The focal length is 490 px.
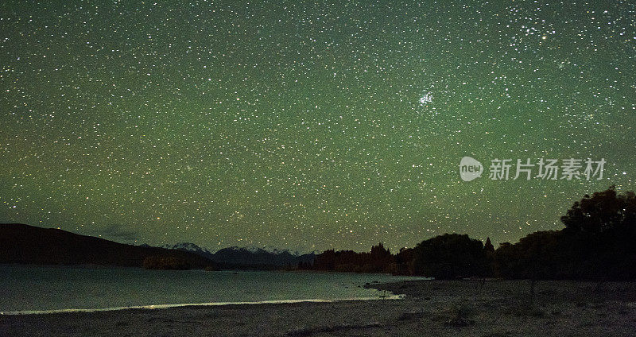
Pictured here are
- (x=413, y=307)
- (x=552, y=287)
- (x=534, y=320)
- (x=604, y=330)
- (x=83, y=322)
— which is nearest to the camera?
(x=604, y=330)

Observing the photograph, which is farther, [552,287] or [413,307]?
[552,287]

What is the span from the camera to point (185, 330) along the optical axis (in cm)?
1986

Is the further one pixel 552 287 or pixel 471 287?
pixel 471 287

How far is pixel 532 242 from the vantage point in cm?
6494

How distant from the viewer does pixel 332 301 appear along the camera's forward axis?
139 ft

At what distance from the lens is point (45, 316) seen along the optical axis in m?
26.3

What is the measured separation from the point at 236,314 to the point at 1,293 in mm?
45053

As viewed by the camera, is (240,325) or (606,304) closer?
(240,325)

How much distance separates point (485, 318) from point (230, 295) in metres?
43.9

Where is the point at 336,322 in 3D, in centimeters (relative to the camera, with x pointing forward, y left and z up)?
(2153, -82, -679)

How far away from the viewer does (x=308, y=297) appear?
53969 millimetres

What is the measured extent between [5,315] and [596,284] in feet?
150

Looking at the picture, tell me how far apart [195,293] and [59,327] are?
145 feet

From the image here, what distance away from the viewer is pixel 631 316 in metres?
19.0

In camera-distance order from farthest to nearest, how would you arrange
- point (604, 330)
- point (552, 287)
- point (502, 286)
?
point (502, 286) > point (552, 287) > point (604, 330)

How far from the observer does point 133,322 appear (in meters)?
23.2

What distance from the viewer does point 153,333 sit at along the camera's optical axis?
18.7 meters

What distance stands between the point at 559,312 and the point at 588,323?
4.27m

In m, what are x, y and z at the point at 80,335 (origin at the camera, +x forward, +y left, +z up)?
(18.81, 9.15, -6.43)

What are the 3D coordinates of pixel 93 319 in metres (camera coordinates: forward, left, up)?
(24.86, 11.45, -7.68)

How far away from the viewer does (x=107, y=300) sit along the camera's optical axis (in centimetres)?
4847

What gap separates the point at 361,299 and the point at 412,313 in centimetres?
2026
